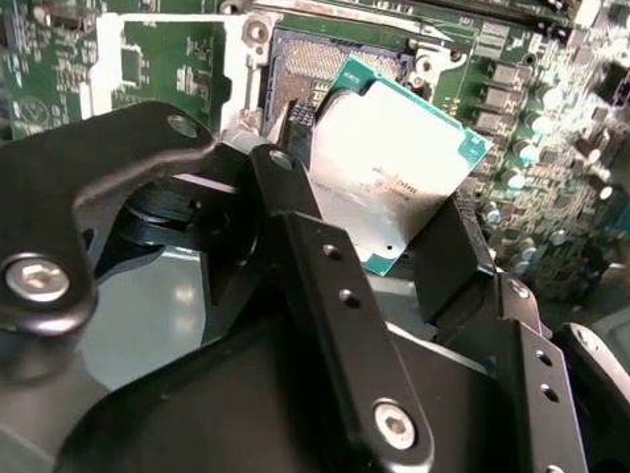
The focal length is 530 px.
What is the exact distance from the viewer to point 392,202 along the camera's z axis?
15.5cm

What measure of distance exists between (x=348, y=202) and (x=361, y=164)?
1.3 centimetres

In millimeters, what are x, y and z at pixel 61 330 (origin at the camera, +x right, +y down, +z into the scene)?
(-29, 11, 61)

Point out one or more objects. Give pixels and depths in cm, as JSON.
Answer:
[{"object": "socket", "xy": [315, 69], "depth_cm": 22.7}, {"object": "cpu", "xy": [399, 163], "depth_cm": 14.8}]

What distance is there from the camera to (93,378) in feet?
0.23

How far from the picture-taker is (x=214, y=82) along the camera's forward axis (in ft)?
0.77

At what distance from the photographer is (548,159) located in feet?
0.82

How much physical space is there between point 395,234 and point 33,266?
0.11m

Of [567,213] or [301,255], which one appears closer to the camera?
[301,255]

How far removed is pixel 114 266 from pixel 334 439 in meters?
0.06

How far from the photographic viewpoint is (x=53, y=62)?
0.764 feet

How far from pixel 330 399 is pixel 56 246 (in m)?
0.04

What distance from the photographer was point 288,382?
0.07m

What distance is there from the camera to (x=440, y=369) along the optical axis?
3.54 inches

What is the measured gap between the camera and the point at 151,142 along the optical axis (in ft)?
0.33

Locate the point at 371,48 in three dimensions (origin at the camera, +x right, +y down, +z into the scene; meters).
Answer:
(0.024, -0.079, 0.222)

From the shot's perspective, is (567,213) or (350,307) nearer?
(350,307)

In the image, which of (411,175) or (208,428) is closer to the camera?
(208,428)
